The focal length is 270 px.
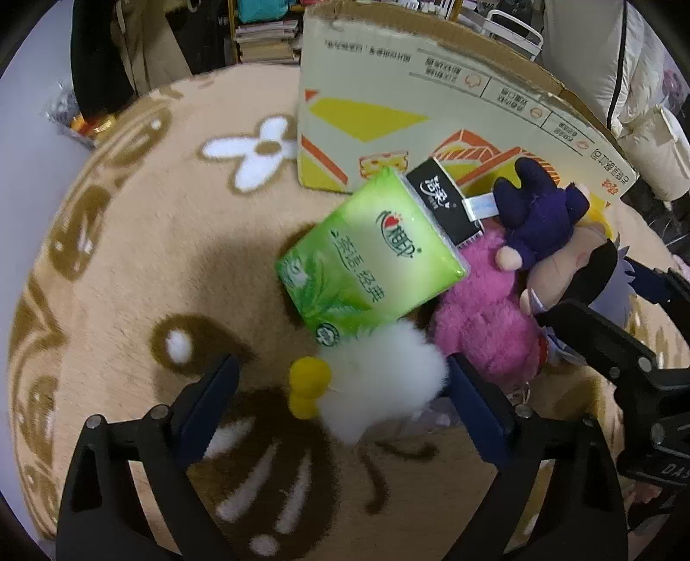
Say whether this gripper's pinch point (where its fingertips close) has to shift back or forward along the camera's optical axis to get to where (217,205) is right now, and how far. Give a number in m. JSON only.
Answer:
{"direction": "forward", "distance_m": 0.026}

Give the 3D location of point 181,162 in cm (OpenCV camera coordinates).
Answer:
(-12.9, -9.6, 17.1)

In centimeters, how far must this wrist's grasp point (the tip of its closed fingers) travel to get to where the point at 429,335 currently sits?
4.8

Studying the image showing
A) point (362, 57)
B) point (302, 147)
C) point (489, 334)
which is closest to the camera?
point (362, 57)

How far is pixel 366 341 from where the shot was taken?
3.96 inches

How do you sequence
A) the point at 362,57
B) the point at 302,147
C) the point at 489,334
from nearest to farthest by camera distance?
the point at 362,57
the point at 489,334
the point at 302,147

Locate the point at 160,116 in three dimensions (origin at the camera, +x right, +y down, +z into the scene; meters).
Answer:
(-0.195, -0.177, 0.194)

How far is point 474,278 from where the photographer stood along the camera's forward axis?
12.1cm

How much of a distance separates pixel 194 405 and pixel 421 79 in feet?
0.502

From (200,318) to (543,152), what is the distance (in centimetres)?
21.6

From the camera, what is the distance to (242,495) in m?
0.101

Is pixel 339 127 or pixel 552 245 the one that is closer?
pixel 552 245

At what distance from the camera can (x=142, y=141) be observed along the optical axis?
0.181m

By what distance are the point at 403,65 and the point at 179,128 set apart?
22.0cm

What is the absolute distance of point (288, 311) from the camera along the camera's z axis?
0.449 ft

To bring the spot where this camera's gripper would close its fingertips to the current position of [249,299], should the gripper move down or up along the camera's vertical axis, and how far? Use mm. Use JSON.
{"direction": "up", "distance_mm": 25}

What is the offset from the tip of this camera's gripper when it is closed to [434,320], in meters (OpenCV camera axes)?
(0.049, -0.014, 0.003)

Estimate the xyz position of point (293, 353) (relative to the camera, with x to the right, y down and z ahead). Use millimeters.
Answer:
(-24, 36, 131)

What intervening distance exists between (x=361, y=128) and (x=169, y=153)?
0.566ft

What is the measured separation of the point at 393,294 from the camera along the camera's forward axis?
3.91 inches

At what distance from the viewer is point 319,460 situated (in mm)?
116

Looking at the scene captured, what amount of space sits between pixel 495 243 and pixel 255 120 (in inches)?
8.41

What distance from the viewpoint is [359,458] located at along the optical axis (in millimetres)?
120

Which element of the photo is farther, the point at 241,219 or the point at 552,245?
the point at 241,219

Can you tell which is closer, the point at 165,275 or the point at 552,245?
the point at 552,245

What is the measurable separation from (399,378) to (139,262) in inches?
6.58

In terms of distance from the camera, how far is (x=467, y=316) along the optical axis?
0.403 feet
